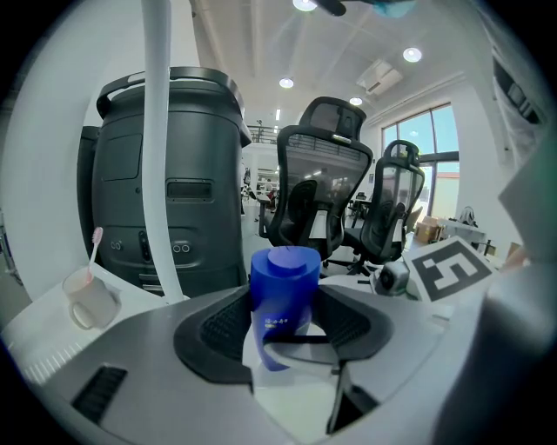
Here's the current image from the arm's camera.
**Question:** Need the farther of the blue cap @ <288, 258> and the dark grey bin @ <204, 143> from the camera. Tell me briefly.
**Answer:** the dark grey bin

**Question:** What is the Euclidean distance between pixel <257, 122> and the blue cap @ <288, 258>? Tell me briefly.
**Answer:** Best guess: 625.9 centimeters.

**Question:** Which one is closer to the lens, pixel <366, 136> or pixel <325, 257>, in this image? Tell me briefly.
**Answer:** Pixel <325, 257> is the nearer one.

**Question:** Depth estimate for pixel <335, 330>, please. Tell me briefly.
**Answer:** Its depth is about 6.4 centimeters.

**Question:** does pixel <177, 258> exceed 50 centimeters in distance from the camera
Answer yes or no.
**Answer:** no

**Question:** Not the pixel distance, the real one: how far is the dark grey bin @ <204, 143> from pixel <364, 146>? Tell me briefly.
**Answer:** 68.7 centimeters or so.

